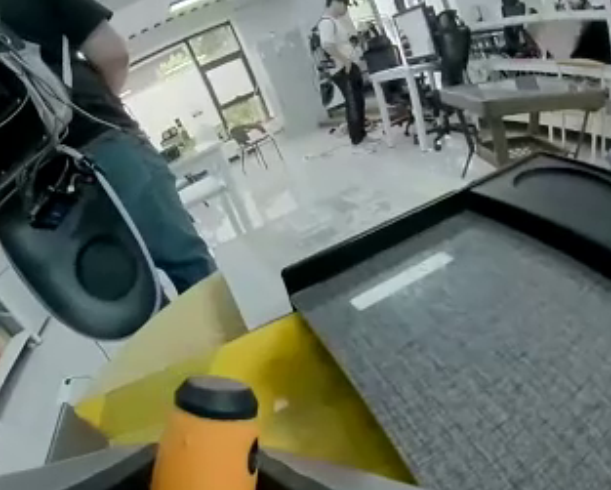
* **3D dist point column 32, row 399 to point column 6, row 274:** 1.343 metres
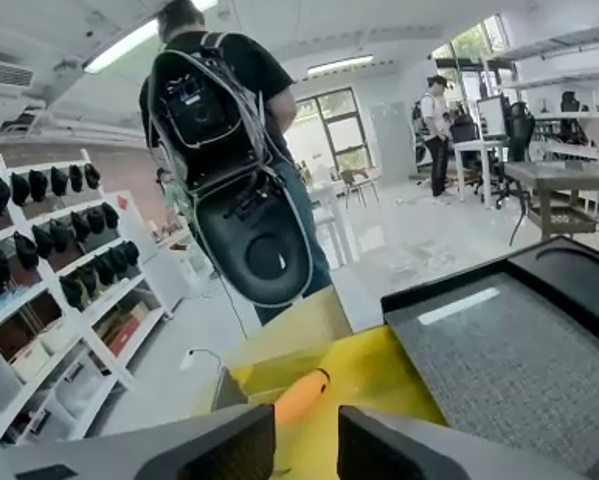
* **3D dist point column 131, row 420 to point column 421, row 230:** 3.119 metres
